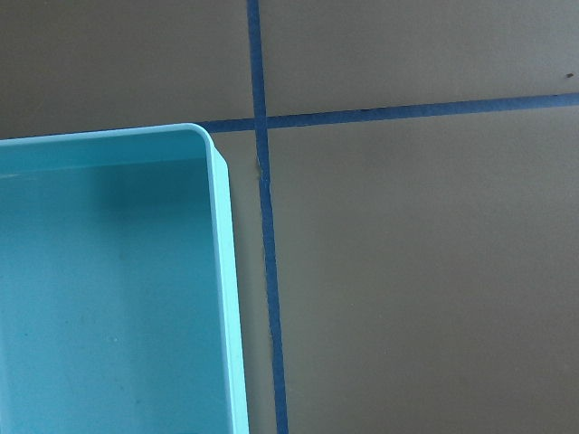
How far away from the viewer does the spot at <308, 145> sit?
35.5 cm.
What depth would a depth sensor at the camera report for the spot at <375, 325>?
36.2 cm.
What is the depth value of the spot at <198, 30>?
35.3 cm.
